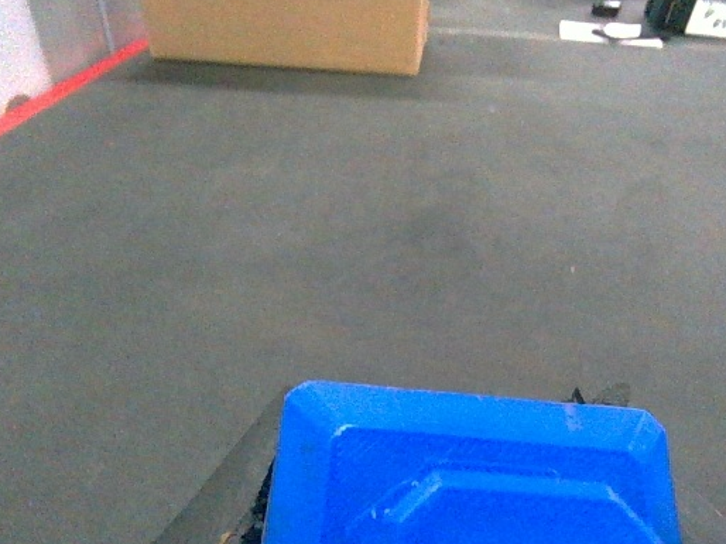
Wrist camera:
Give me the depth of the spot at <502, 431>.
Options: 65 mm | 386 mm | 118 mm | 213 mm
65 mm
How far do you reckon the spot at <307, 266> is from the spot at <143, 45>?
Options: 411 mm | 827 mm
827 mm
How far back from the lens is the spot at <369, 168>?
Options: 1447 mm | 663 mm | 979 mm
663 mm
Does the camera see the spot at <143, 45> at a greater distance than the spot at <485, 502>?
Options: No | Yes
Yes
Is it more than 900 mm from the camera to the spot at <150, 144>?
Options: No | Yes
No
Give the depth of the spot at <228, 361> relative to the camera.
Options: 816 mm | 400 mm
400 mm
